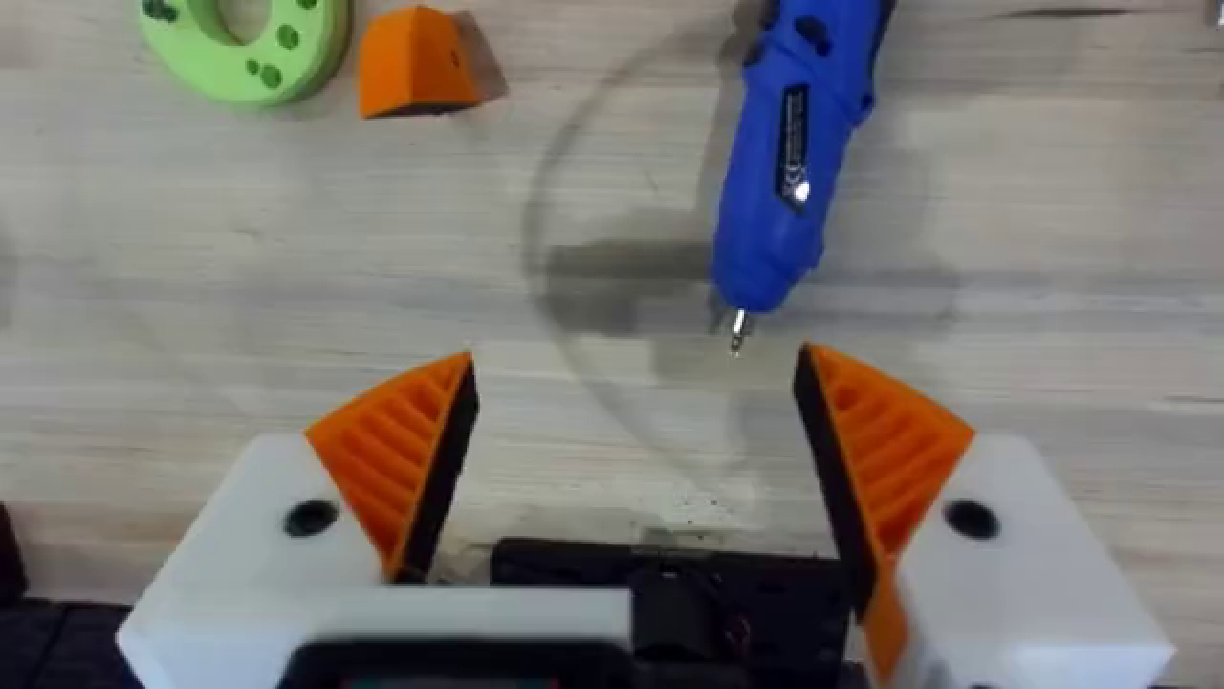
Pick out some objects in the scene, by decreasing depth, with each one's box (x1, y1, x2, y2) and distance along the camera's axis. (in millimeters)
- green plastic ring: [140, 0, 350, 107]; 302 mm
- blue electric screwdriver: [711, 0, 895, 356]; 270 mm
- orange plastic block: [358, 6, 480, 119]; 247 mm

